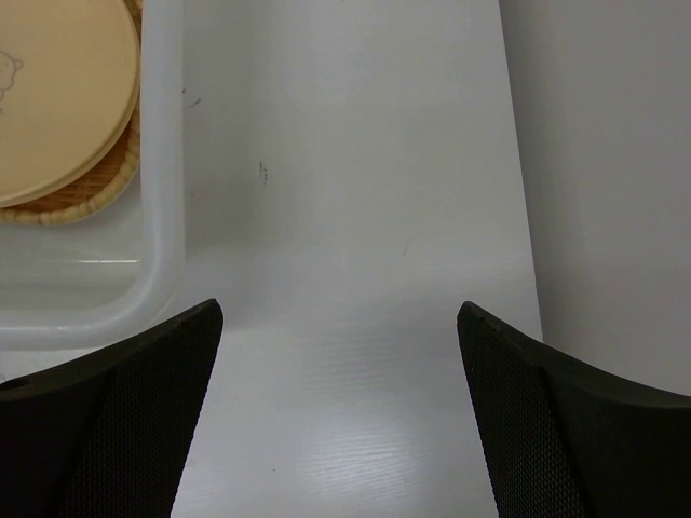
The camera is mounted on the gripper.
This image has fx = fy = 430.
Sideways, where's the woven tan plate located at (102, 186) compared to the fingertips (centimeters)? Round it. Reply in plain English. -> 17 cm left to line up with the woven tan plate located at (102, 186).
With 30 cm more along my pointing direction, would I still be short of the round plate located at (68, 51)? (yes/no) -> no
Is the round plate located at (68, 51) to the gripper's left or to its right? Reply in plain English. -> left
